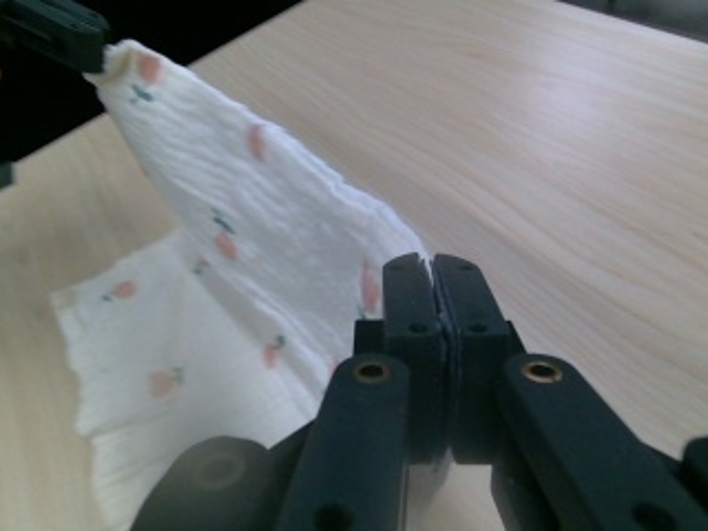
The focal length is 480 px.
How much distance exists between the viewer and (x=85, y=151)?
50.3 cm

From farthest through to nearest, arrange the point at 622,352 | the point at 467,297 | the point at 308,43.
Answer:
1. the point at 308,43
2. the point at 622,352
3. the point at 467,297

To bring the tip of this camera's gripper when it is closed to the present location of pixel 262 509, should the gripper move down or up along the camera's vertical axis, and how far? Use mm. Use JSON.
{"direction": "down", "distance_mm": 20}

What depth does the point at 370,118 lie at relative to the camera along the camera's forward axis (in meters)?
0.414

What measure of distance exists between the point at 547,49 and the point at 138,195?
380 millimetres

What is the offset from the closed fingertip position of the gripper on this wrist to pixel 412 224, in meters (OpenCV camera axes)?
(0.024, -0.034, 0.215)

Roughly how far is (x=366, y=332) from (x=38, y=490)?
0.291 meters

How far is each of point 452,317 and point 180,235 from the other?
339 millimetres

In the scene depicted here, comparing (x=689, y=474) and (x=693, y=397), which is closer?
(x=689, y=474)

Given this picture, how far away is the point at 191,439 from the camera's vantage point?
27.2cm

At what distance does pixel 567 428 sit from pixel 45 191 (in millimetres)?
537

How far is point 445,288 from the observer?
0.090 meters

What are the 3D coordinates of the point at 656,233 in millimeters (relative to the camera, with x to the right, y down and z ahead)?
(179, -19, 273)

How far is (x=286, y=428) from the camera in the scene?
0.259 metres

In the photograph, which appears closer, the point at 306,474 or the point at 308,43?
the point at 306,474

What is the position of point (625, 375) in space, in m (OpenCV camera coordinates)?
(0.135, 0.055, 0.231)

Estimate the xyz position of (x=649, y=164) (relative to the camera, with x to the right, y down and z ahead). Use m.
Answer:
(0.196, -0.067, 0.305)

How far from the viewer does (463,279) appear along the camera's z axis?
0.092 metres

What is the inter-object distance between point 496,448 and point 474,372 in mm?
12

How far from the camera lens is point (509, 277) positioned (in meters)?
0.282

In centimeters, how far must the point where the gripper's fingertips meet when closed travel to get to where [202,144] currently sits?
15.6

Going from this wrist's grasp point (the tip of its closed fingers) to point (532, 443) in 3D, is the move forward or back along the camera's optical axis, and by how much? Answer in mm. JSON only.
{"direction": "back", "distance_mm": 53}

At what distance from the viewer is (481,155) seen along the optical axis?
35.0 cm

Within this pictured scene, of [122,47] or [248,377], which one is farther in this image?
[248,377]

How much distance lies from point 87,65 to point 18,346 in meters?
0.223

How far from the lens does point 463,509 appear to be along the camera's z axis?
215mm

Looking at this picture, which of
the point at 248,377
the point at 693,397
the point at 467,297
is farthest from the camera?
the point at 248,377
